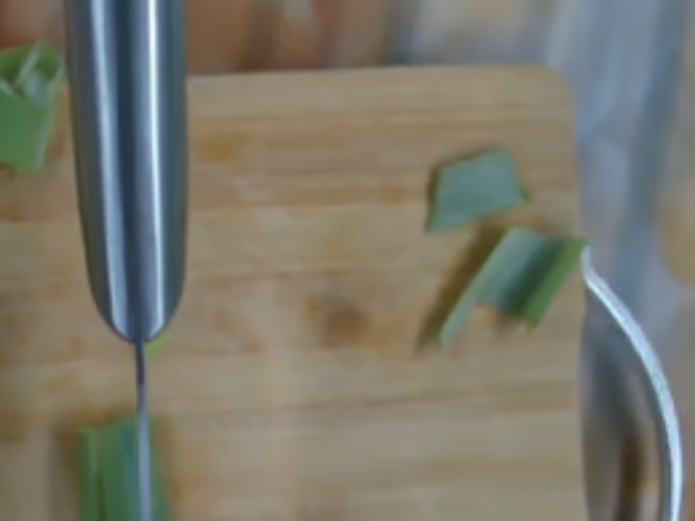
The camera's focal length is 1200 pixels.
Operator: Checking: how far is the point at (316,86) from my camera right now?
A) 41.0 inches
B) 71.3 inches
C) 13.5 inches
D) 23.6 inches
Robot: C
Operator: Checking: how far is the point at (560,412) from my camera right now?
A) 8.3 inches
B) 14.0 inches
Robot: B
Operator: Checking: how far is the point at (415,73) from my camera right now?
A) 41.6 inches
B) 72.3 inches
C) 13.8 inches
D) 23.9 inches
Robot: C
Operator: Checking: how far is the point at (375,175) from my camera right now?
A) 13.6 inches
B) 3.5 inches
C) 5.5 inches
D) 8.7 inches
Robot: A
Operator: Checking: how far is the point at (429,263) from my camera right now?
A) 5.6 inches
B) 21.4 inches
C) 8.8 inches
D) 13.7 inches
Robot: D
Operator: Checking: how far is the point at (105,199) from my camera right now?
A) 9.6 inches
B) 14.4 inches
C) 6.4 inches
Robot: C
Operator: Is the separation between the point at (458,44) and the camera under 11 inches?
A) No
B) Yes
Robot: A
